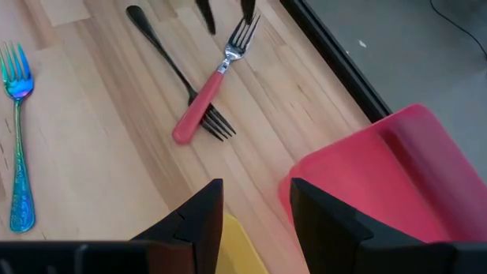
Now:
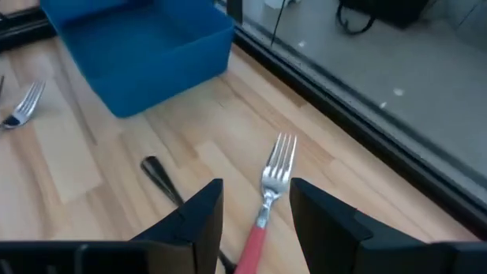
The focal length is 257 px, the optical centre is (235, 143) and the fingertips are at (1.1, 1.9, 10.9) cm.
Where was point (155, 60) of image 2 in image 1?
out of view
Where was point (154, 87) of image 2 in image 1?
out of view
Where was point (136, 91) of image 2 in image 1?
out of view
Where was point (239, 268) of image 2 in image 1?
[199, 95]
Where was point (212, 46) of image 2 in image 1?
out of view
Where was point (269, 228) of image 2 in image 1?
[226, 76]
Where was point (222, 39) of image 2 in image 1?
out of view
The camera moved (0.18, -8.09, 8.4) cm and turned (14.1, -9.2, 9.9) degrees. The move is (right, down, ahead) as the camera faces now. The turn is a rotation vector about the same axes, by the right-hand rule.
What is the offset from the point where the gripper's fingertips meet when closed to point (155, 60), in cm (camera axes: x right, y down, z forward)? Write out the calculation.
Match in image 1: out of view, so can't triangulate
Depth ≈ 27.4 cm
Right of the camera = (x - centre x) * depth / focal length = (155 - 235) * 27.4 / 257 = -8.5 cm
Down from the camera = (y - centre y) * depth / focal length = (60 - 143) * 27.4 / 257 = -8.8 cm
From the fingertips = (right, down, depth) - fingertips = (-8.5, -8.8, 27.4) - (1.1, 1.9, 10.9) = (-9.6, -10.7, 16.5) cm
Would closing now pinch that exact spot? no
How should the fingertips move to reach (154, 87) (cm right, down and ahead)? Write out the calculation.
Match in image 1: out of view, so can't triangulate
Depth ≈ 30.0 cm
Right of the camera ≈ -9.6 cm
Down from the camera ≈ -6.6 cm
From the fingertips = (right, down, depth) - fingertips = (-9.6, -6.6, 30.0) - (1.1, 1.9, 10.9) = (-10.7, -8.5, 19.1) cm
Would closing now pinch that exact spot? no
